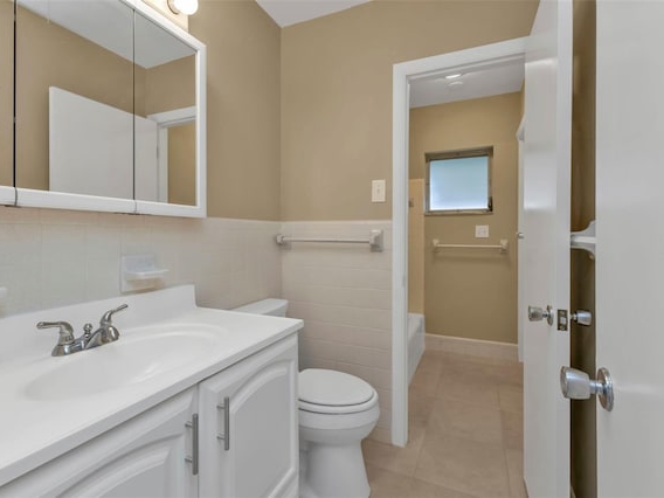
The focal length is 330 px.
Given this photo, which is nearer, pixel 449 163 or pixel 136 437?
pixel 136 437

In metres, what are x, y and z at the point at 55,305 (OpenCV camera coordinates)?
(-0.82, 0.17, 0.97)

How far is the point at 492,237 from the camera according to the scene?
10.2ft

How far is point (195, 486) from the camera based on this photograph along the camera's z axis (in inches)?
31.1

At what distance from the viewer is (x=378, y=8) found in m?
1.85

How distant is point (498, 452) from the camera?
1.75 m

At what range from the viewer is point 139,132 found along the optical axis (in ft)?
4.05

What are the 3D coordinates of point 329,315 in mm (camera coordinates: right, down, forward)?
(-17, 402, 1998)

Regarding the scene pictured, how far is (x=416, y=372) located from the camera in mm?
2808

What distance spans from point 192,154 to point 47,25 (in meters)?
0.58

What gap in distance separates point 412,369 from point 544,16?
2393 mm

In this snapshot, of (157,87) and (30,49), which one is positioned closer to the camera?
(30,49)

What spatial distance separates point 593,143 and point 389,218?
3.03ft

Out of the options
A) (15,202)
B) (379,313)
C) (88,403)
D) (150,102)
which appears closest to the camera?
(88,403)

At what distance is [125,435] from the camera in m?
0.63

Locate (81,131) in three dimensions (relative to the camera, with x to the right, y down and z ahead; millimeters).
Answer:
(-800, -375, 1048)

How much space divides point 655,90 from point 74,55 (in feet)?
4.68

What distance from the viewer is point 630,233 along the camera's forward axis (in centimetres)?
45

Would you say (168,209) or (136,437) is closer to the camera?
(136,437)

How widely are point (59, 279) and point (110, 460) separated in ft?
2.09

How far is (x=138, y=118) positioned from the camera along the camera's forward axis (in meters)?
1.23

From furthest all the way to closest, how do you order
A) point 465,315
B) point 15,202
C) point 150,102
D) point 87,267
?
point 465,315 > point 150,102 > point 87,267 > point 15,202

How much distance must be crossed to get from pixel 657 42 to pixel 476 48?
1.51 metres
